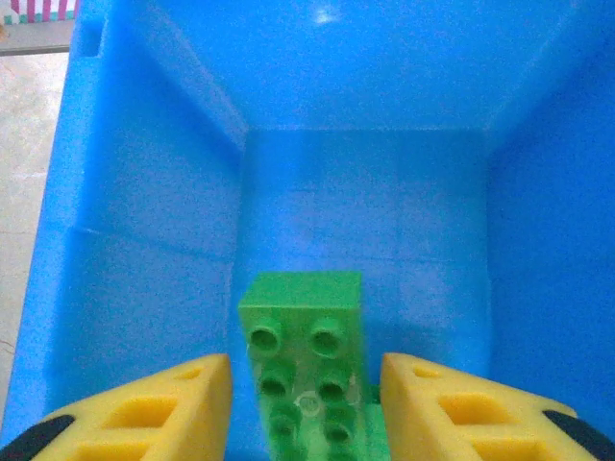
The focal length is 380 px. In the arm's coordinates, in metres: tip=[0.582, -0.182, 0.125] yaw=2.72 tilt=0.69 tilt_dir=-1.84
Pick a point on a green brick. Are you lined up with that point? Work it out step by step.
Green brick: pixel (300, 307)
Spot straight below the gripper: (305, 374)
Error right in the picture: about 0.000 m
Error up in the picture: about 0.017 m
Picture right, in the arm's axes = (cos(yaw), sin(yaw)) = (cos(2.72), sin(2.72)) = (-0.912, 0.409)
Picture up, in the arm's axes = (-sin(yaw), cos(yaw)) = (-0.409, -0.912)
Move = error right * picture right + error up * picture up = 0.000 * (-0.912, 0.409) + 0.017 * (-0.409, -0.912) = (-0.007, -0.016) m
New position = tip + move = (0.582, -0.182) + (-0.007, -0.016) = (0.575, -0.198) m
Distance to move = sqrt((-0.007)^2 + (-0.016)^2) = 0.017 m
Lined up (within 0.02 m)? 0.017 < 0.02, so yes
